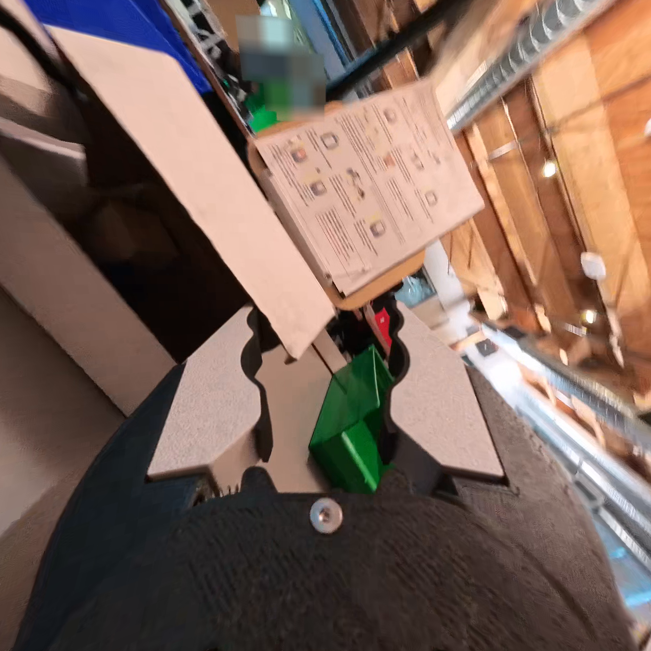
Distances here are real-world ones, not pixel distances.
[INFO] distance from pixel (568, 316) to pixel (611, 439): 2028 millimetres
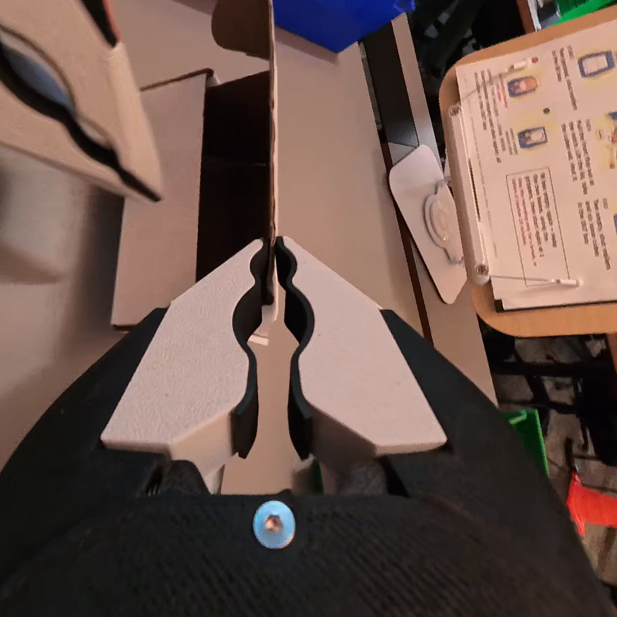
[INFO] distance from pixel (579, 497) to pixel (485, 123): 3399 millimetres
